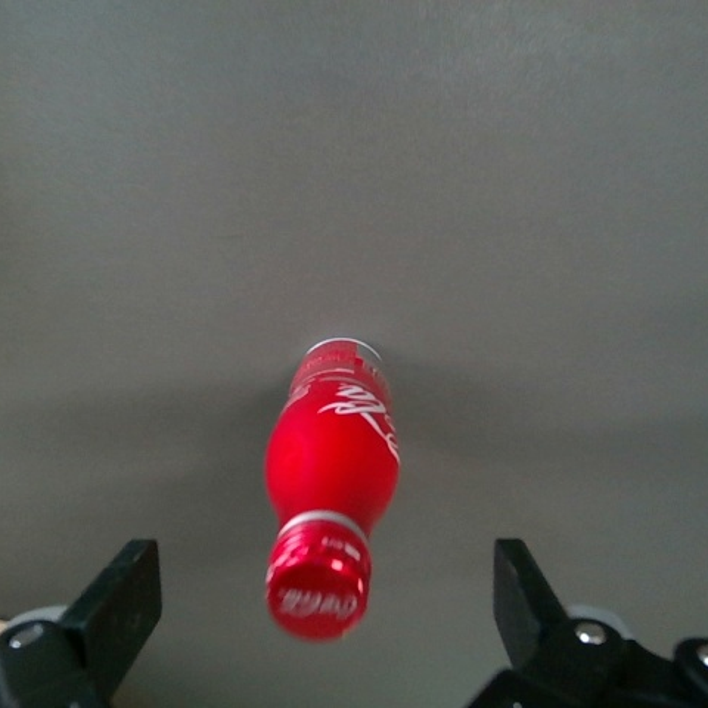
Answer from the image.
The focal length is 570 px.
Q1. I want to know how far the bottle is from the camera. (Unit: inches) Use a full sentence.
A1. From where the picture was taken, the bottle is about 6.7 in away.

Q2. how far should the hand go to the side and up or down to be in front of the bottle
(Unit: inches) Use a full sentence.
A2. The gripper is lined up with the bottle once it moves 0.1 in to the right and 0.7 in up.

